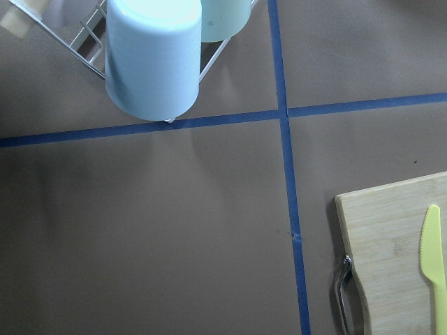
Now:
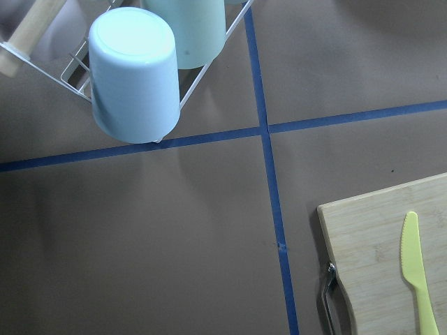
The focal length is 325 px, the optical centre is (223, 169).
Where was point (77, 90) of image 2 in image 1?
[88, 61]
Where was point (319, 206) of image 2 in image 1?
[337, 196]
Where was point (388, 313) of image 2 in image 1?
[404, 308]
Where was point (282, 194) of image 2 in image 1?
[299, 182]
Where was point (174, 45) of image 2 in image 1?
[200, 13]
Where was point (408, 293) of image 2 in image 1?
[426, 289]
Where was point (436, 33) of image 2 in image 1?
out of view
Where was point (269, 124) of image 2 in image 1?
[289, 107]
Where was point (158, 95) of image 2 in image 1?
[180, 68]
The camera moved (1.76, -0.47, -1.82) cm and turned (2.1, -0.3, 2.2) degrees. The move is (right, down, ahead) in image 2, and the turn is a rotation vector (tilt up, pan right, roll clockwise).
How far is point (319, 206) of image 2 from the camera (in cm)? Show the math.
In image 1: (337, 196)
Lens distortion: small
With the camera's turn undone = (337, 196) rotated by (-2.1, 0.3, -2.2) degrees = (341, 204)
Disparity in x = 341 - 319 = 22 px
Pixels from centre = 341 - 223 = 118 px
Depth = (focal length * move right - pixels from centre * move ahead) / disparity = (325 * 1.76 - 118 * (-1.82)) / 22 = (572 - (-214.76)) / 22 = 786.76 / 22 = 35.8 cm
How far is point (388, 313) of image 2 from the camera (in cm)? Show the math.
In image 1: (404, 308)
Lens distortion: small
With the camera's turn undone = (404, 308) rotated by (-2.1, 0.3, -2.2) degrees = (415, 315)
Disparity in x = 415 - 388 = 27 px
Pixels from centre = 415 - 223 = 192 px
Depth = (focal length * move right - pixels from centre * move ahead) / disparity = (325 * 1.76 - 192 * (-1.82)) / 27 = (572 - (-349.44)) / 27 = 921.44 / 27 = 34.1 cm
